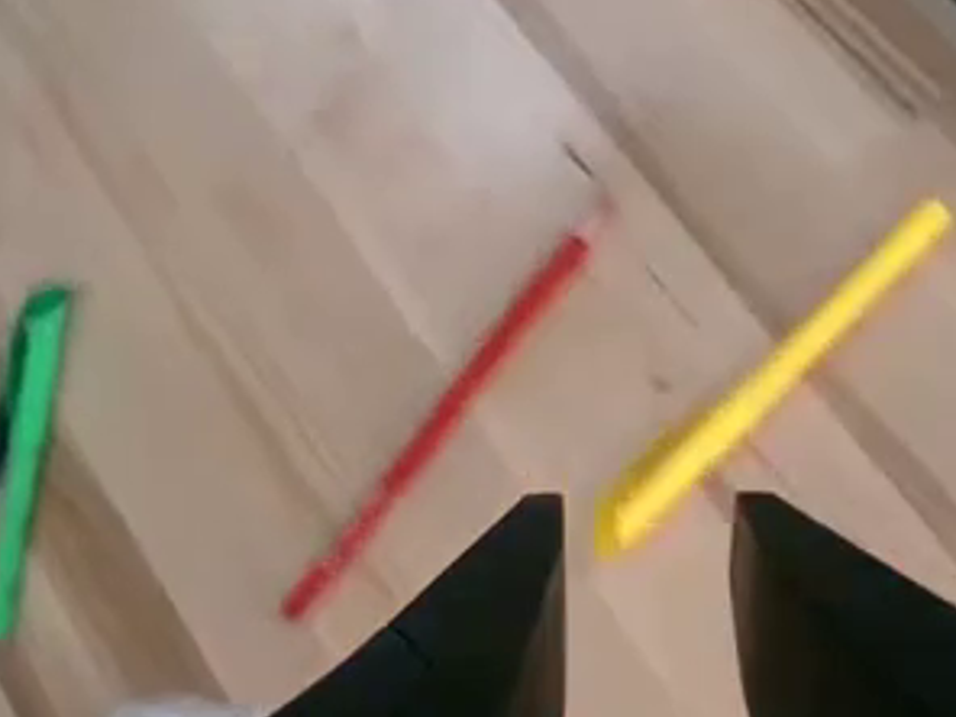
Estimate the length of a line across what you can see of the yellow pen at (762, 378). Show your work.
Actual size ≈ 13.8 cm
Opposite edges: (598, 543), (938, 203)
Size in pixels = √((938 − 598)² + (543 − 203)²) = 481 px
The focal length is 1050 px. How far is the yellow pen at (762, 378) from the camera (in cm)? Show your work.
Distance from the camera = focal length × actual size ÷ size in pixels = 1050 × 13.8 ÷ 481 = 30.1 cm
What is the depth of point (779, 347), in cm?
29.7
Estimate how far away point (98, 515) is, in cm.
38.6
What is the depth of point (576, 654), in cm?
31.7
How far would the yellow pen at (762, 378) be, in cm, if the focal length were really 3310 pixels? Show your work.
Distance from the camera = focal length × actual size ÷ size in pixels = 3310 × 13.8 ÷ 481 = 95.0 cm
